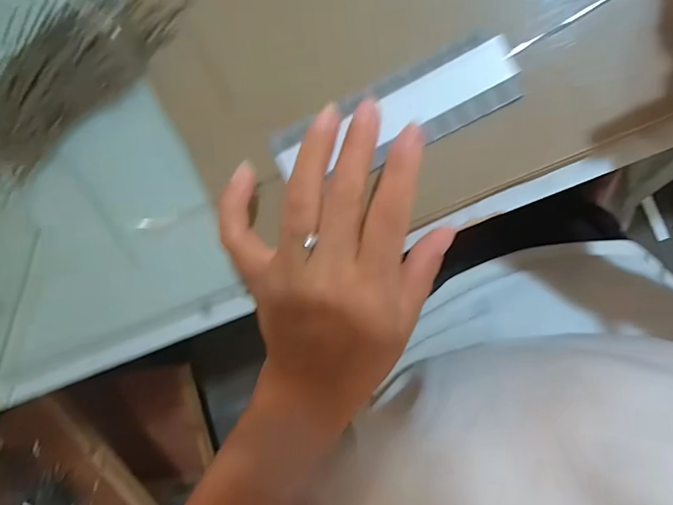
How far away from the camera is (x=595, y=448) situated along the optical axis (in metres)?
0.174

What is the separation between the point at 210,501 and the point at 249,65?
246mm

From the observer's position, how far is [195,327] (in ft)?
0.865

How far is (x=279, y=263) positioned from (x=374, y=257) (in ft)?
0.150

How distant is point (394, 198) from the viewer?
0.181 meters

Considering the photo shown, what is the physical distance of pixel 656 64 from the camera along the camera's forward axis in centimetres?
17.5

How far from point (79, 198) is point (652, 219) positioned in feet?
3.434

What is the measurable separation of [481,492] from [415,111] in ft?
0.584

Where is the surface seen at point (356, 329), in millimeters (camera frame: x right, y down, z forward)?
(10, 35, 191)

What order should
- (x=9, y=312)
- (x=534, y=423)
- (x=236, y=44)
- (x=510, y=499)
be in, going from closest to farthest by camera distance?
(x=510, y=499), (x=534, y=423), (x=236, y=44), (x=9, y=312)

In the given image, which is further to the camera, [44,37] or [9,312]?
[9,312]

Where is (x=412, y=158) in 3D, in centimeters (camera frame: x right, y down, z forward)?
(3.6, -4.4, 18.2)

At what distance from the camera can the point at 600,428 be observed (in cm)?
17.8

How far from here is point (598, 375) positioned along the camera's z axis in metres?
0.205

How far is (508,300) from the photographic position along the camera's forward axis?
31.0 centimetres

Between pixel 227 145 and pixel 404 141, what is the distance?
9.7cm

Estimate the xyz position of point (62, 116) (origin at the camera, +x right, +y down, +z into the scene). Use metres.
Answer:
(-0.151, -0.077, 0.241)

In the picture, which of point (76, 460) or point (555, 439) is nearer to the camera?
point (555, 439)

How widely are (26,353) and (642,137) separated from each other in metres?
0.373

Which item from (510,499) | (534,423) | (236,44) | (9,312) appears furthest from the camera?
(9,312)

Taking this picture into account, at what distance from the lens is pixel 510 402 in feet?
0.716

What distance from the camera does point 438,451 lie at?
21.2cm

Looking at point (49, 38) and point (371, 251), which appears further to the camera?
point (49, 38)
